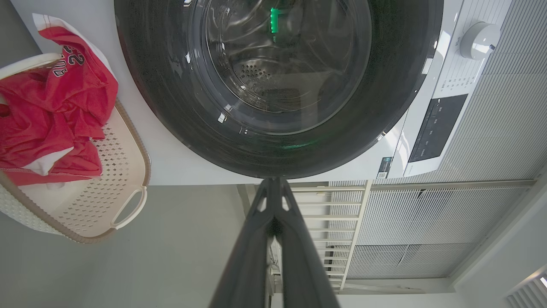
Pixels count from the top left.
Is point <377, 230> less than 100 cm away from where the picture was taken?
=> No
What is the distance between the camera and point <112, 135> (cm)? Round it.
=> 43 cm
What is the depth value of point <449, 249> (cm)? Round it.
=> 220 cm
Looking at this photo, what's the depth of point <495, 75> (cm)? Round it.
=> 112 cm
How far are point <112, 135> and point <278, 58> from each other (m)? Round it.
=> 0.38 m
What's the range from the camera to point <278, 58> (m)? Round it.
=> 0.39 m
